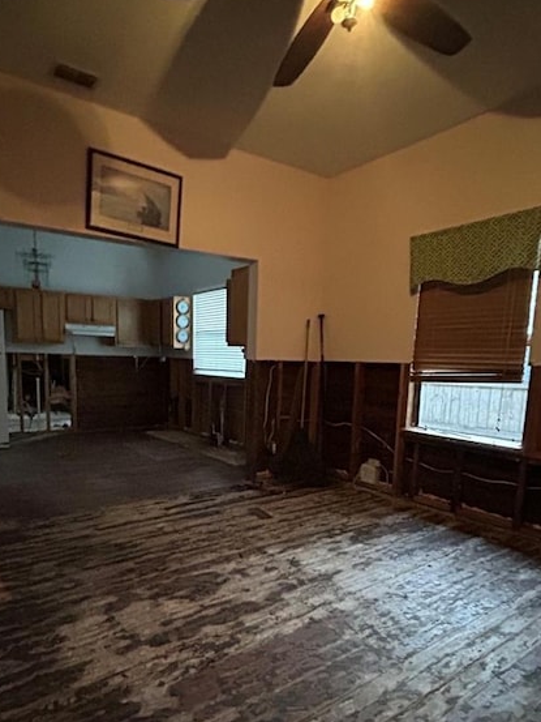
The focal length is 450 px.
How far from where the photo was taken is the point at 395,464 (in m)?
4.26

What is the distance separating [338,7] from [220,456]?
465cm

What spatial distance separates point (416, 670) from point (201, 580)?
3.95ft

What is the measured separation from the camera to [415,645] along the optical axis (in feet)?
6.42

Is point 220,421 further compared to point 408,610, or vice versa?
point 220,421

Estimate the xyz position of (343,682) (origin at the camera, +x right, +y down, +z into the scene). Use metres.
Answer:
(0.29, 1.30, 1.68)

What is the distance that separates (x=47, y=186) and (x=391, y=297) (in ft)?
10.00

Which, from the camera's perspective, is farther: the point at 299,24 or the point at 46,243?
the point at 46,243

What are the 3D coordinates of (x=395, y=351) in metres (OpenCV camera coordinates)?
(1.14, -0.04, 4.39)

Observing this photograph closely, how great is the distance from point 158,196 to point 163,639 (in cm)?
337

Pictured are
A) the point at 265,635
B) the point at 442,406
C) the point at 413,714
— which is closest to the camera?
the point at 413,714

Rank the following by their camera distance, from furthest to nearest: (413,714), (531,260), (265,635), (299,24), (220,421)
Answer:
1. (220,421)
2. (531,260)
3. (299,24)
4. (265,635)
5. (413,714)

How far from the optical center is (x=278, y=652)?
1.84 metres

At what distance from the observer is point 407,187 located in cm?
441

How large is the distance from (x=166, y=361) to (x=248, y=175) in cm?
462

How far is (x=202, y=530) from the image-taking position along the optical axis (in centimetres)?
319

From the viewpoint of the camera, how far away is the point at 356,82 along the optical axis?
11.5 feet

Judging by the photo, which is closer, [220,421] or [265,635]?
[265,635]

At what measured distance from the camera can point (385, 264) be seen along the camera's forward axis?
4.55 metres

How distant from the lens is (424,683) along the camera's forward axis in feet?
5.61

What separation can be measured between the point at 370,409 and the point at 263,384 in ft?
3.64

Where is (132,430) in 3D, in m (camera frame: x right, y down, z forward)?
(-2.52, 1.29, 7.86)

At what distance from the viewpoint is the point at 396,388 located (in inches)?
172
